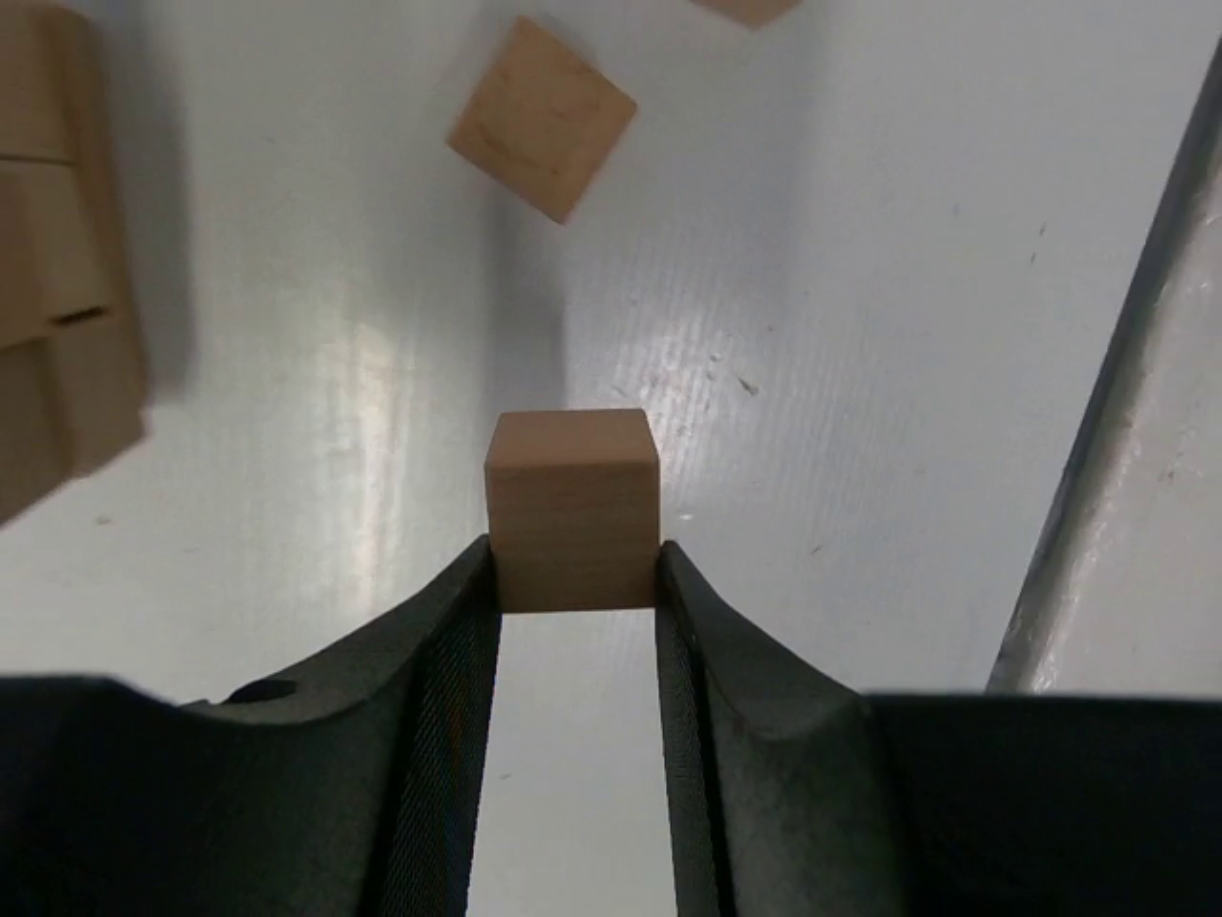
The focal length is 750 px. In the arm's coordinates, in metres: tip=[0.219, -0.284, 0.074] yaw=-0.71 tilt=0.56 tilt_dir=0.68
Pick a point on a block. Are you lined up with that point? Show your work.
Block: at (541, 125)
Spot straight below the gripper: (578, 552)
Error right in the image ≈ -0.005 m
Error up in the image ≈ 0.081 m
Image right, in the arm's axes = (cos(yaw), sin(yaw)) = (cos(-0.71), sin(-0.71)) = (0.758, -0.652)
Image up, in the arm's axes = (-sin(yaw), cos(yaw)) = (0.652, 0.758)
Move = error right * image right + error up * image up = -0.005 * (0.758, -0.652) + 0.081 * (0.652, 0.758) = (0.049, 0.065) m
New position = tip + move = (0.219, -0.284) + (0.049, 0.065) = (0.268, -0.219) m
Distance to move = sqrt(0.049^2 + 0.065^2) = 0.081 m
Lined up (within 0.02 m)? 0.081 >= 0.02, so no
